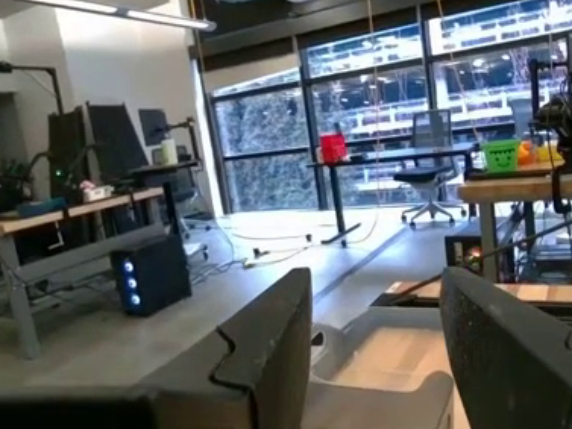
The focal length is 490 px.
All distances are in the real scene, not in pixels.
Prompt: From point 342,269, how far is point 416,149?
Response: 1551 millimeters

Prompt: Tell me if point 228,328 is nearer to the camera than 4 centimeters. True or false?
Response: false

